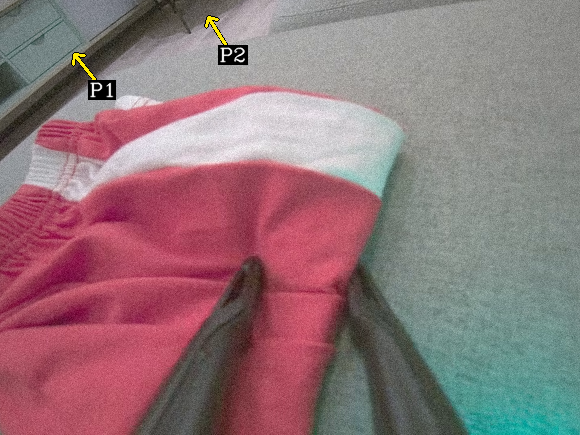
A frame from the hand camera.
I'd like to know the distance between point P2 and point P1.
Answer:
The segment joining point P2 and point P1 has a length of 0.82 m.
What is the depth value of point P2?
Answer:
Along the camera's viewing axis, point P2 is 1.90 m out.
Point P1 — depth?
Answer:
Point P1 sits 1.81 m from the camera.
